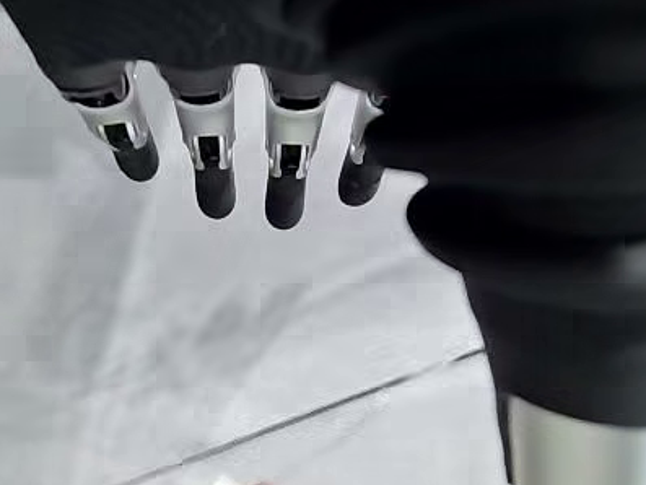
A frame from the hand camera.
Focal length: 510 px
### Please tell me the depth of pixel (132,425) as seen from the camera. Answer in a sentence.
Pixel (132,425) lies at roughly 14.4 inches from the camera.

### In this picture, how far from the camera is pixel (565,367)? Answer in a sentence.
In camera coordinates, pixel (565,367) has a depth of 2.9 inches.

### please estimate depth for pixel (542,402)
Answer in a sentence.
The distance between the lens and pixel (542,402) is 3.2 inches.

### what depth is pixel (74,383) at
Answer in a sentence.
The camera sees pixel (74,383) at a depth of 14.2 inches.

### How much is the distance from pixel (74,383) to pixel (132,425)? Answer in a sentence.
The 3D distance between pixel (74,383) and pixel (132,425) comes to 2.1 inches.

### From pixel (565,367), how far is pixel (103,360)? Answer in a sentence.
The 3D distance between pixel (565,367) and pixel (103,360) comes to 12.7 inches.

